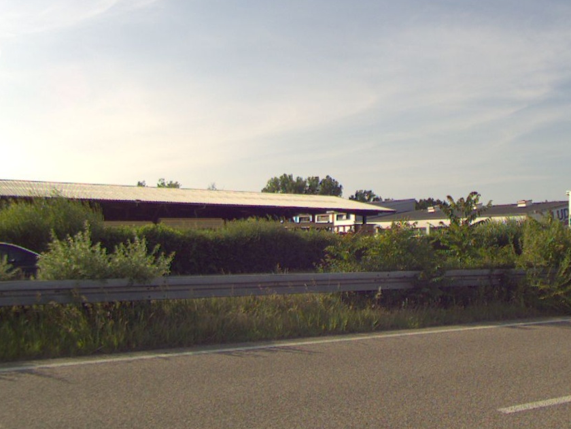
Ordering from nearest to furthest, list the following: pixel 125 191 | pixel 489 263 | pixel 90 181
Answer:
pixel 489 263, pixel 125 191, pixel 90 181

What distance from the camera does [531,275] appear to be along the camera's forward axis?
1302cm

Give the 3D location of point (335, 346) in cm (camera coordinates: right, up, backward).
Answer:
(62, -156, -818)

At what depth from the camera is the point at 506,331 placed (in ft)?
30.8

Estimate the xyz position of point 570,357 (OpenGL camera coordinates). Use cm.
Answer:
(330, -159, -755)

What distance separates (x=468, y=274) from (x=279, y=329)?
16.4 feet

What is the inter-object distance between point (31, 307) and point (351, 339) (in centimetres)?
410

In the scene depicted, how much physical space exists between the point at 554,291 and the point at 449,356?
18.8 feet

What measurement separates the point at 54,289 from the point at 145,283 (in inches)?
48.4

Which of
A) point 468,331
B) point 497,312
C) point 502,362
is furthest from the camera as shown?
point 497,312

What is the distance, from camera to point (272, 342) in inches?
331

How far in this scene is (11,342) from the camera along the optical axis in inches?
311

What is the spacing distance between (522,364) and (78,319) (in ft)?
17.4

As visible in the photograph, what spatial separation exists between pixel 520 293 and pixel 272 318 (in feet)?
17.7

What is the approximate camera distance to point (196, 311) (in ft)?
29.6

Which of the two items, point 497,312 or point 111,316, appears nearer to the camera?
point 111,316

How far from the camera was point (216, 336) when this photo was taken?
8.76 meters

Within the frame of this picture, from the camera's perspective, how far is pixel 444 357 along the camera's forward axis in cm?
759

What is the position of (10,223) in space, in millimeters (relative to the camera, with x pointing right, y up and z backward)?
(-11180, -355, -28000)

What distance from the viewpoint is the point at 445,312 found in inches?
432

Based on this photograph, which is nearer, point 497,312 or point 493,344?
point 493,344

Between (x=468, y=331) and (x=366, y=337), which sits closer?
(x=366, y=337)

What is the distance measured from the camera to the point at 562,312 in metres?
11.6
